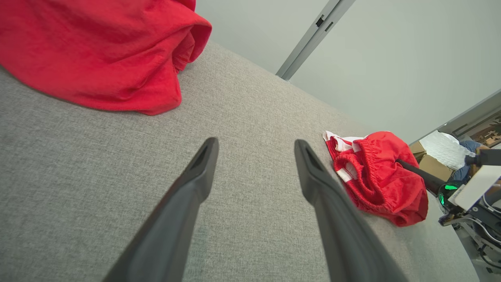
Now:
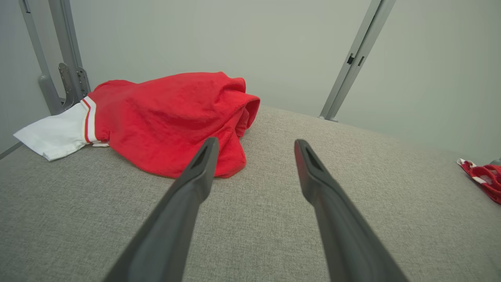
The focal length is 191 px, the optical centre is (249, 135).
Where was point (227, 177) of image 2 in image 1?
[152, 115]
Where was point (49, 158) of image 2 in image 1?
out of view
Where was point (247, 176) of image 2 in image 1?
[180, 117]
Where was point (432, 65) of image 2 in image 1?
[387, 51]
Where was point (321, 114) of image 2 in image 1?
[278, 72]
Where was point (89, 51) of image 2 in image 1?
out of view
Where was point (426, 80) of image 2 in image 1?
[378, 63]
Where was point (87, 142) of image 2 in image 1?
out of view
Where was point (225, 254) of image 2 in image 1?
[133, 203]
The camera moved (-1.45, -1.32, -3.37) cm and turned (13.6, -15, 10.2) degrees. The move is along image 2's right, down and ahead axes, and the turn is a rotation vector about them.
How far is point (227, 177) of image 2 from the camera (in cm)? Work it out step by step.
Match in image 1: (152, 115)
Lens distortion: small
With the camera's turn undone = (152, 115) rotated by (-13.6, 15, -10.2) degrees = (210, 172)
Disparity in x = 210 - 227 = -17 px
Pixels from centre = 210 - 249 = -39 px
Depth = (focal length × move right - pixels from centre × move ahead) / disparity = (191 × (-1.45) - (-39) × (-3.37)) / (-17) = (-276.95 - 131.43) / (-17) = -408.38 / (-17) = 24.0 cm
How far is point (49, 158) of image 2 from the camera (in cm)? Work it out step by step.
Match in image 1: out of view, so can't triangulate
Depth ≈ 20.3 cm
